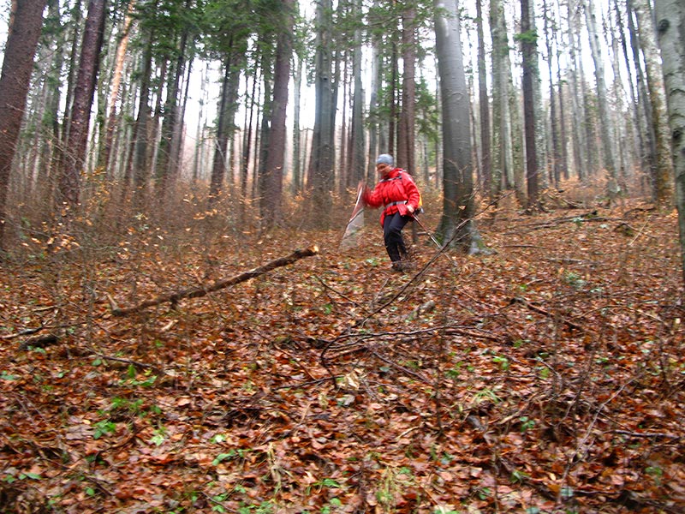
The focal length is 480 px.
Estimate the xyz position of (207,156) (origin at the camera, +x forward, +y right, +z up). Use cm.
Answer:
(4150, -1160, 865)

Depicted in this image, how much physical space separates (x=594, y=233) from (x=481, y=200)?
8.87ft

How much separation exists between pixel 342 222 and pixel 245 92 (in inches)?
435

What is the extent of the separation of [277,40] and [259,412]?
1083 centimetres

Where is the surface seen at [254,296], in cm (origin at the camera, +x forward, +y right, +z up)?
(561, -102, -46)

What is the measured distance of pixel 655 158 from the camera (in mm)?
11469

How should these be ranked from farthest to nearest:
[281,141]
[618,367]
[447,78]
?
1. [281,141]
2. [447,78]
3. [618,367]

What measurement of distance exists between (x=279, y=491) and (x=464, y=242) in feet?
17.7

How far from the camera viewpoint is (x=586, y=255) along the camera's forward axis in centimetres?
682

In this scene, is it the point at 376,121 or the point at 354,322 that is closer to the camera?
the point at 354,322

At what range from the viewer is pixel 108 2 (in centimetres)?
1348

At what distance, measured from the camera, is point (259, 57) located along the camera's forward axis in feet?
53.3

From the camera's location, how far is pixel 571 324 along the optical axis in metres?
4.94

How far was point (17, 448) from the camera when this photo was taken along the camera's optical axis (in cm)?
341

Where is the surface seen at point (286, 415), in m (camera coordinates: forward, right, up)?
(3.94, -0.46, -1.30)

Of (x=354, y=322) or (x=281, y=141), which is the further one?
(x=281, y=141)

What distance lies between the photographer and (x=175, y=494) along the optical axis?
309 cm

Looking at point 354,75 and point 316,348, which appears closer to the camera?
point 316,348

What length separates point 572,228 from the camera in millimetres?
10062

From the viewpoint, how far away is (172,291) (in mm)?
5402

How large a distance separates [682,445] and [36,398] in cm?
481

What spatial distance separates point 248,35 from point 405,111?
6.53 meters

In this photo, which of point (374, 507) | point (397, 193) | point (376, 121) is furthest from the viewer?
point (376, 121)
